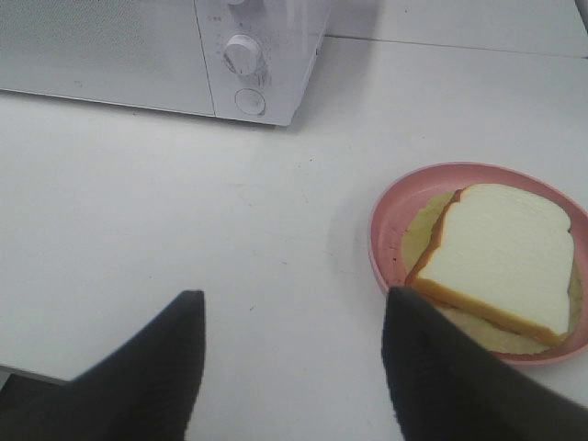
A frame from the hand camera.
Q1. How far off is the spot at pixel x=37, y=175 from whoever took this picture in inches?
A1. 20.2 inches

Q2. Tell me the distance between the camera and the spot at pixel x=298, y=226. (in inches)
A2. 18.1 inches

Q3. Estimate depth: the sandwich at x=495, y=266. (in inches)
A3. 14.3 inches

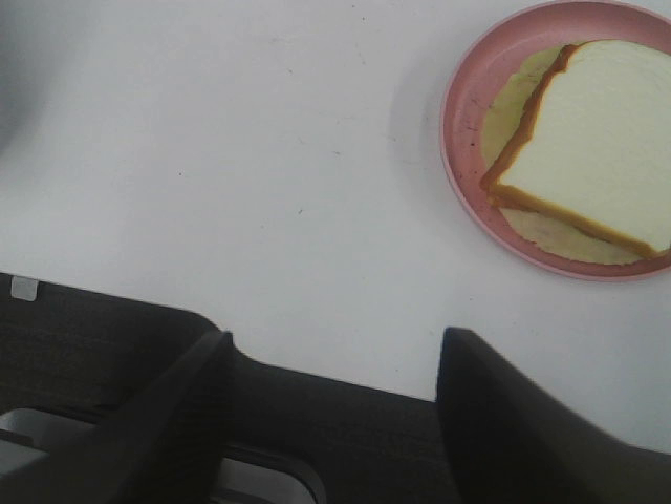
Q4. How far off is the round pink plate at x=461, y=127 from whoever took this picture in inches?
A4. 15.6 inches

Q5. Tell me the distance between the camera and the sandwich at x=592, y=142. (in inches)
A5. 13.3 inches

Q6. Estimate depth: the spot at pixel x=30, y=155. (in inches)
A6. 16.6 inches

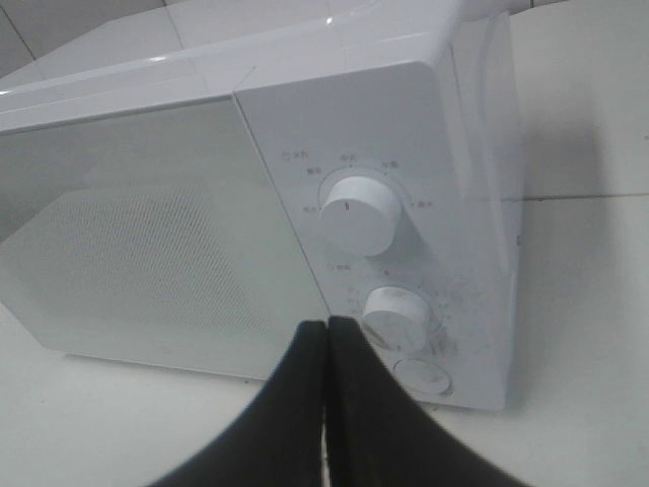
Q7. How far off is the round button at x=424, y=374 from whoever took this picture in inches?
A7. 12.6 inches

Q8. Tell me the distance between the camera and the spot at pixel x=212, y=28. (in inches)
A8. 14.4 inches

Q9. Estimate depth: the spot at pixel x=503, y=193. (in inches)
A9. 13.6 inches

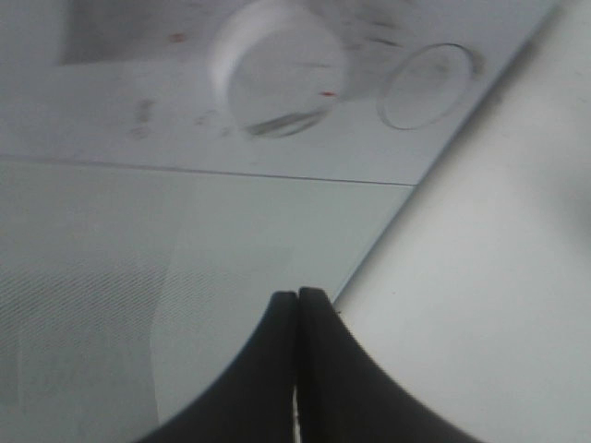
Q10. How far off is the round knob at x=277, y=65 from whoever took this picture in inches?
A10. 5.0 inches

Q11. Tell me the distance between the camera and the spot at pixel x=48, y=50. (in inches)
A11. 4.5 inches

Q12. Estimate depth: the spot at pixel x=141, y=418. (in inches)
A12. 11.3 inches

